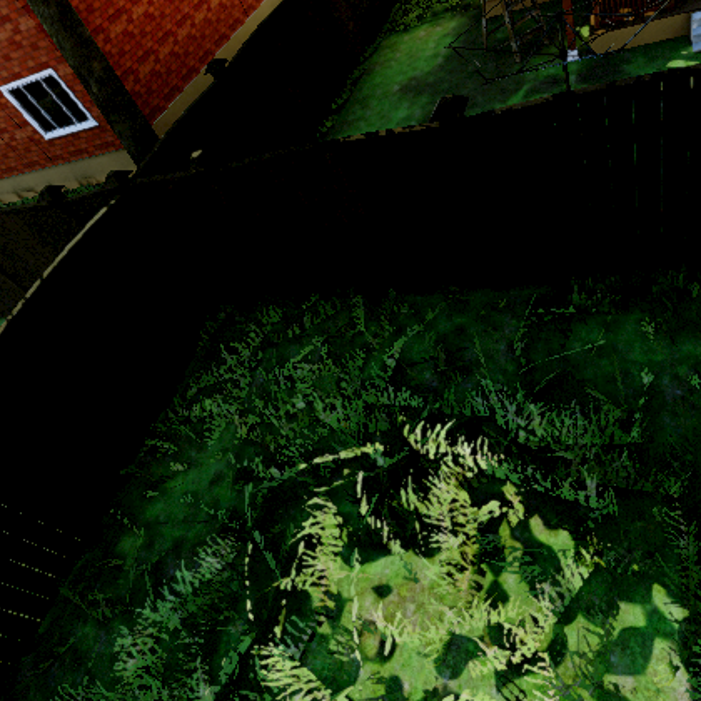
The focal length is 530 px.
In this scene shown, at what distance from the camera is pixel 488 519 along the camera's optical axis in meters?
5.04

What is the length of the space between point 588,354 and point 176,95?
44.2 ft

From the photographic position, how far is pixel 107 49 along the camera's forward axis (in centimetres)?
1293

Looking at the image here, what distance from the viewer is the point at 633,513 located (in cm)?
452

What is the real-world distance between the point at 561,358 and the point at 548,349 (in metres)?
0.19

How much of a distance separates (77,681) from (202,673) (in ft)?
5.02

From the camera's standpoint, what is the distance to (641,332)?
18.0 ft

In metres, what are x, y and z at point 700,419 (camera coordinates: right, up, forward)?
(3.29, -0.65, 4.74)

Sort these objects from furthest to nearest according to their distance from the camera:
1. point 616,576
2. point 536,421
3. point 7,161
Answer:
point 7,161 > point 536,421 > point 616,576

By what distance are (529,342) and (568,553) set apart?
93.1 inches

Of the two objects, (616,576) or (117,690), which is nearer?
(616,576)

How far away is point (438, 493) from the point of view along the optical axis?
5.26 meters

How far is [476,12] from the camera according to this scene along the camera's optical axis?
40.5 feet

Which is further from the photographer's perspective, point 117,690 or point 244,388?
point 244,388

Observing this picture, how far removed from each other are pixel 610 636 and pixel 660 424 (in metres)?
1.97

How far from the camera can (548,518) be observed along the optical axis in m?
4.81

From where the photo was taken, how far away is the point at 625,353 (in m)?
5.44

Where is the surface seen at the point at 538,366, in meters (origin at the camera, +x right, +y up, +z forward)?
(2.11, -0.17, 5.78)

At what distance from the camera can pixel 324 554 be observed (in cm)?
553

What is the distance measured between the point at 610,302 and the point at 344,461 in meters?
3.47

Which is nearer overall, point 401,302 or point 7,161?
point 401,302

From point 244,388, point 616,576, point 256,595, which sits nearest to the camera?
point 616,576

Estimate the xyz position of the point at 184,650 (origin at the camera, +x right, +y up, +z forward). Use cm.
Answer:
(-161, -296, 556)
